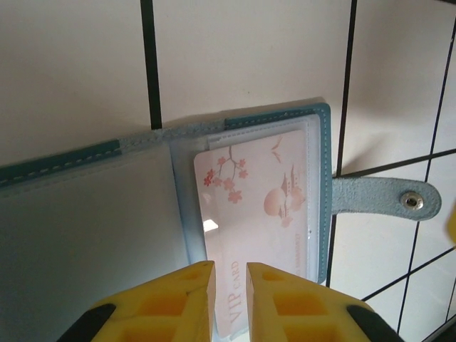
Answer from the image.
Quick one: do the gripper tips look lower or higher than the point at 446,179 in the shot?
lower
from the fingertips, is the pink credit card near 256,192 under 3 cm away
nope
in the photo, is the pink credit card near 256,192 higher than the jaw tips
yep
